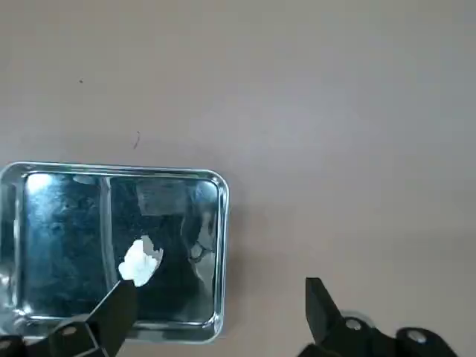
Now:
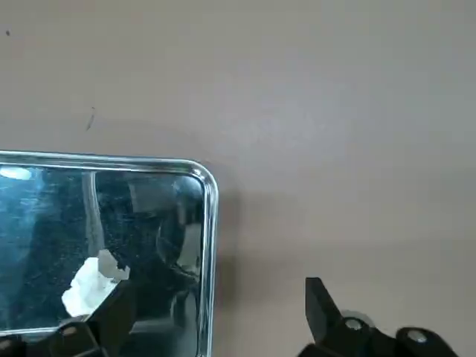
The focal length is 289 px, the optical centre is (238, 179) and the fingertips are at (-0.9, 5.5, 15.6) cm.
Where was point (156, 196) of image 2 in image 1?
[184, 197]
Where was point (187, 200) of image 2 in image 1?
[205, 200]
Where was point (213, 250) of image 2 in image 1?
[225, 242]
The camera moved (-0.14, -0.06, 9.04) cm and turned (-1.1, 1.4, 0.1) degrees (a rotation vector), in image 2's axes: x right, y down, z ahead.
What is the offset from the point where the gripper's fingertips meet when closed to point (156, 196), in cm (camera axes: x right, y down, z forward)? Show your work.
Same point in image 1: (184, 197)
Lens distortion: small
Corrected for the turn = (184, 197) rotated by (1.1, -1.4, -0.1) degrees = (177, 192)
Parallax in x = 177 − 156 = 21 px
Pixels from centre = 177 − 238 = -61 px
Depth = (focal length × move right − pixels from centre × move ahead) ÷ parallax = (289 × (-0.14) − (-61) × 9.04) ÷ 21 = (-40.46 − (-551.44)) ÷ 21 = 510.98 ÷ 21 = 24.3 cm
Right of the camera = (x − centre x) × depth ÷ focal length = (156 − 238) × 24.3 ÷ 289 = -6.9 cm
Down from the camera = (y − centre y) × depth ÷ focal length = (196 − 179) × 24.3 ÷ 289 = 1.4 cm
Offset = (right, down, depth) − fingertips = (-6.9, 1.4, 24.3) − (-0.9, 5.5, 15.6) = (-6.0, -4.1, 8.7) cm
Between the fingers? no
